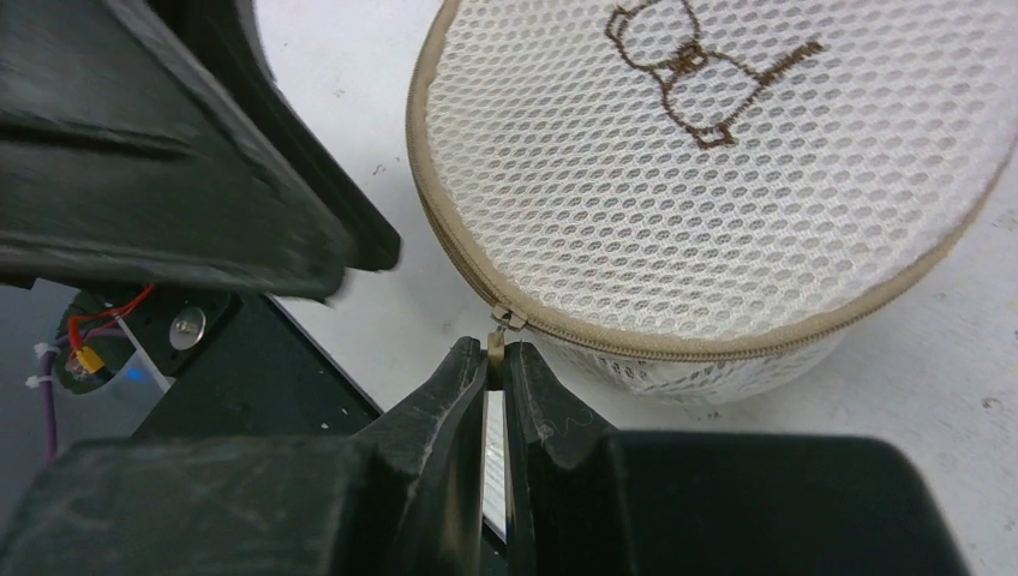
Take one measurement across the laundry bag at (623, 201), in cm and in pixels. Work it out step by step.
Actual span ~ 13.6 cm
Edges: (421, 201), (983, 201)
Span in pixels = 983 - 421 = 562 px
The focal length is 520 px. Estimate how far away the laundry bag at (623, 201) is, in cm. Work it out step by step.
Distance = focal length * actual span / span in pixels = 520 * 13.6 / 562 = 12.6 cm
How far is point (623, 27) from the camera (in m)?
0.152
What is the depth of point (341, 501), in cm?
3.5
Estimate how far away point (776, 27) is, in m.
0.139
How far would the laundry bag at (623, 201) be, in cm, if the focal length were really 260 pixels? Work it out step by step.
Distance = focal length * actual span / span in pixels = 260 * 13.6 / 562 = 6.3 cm
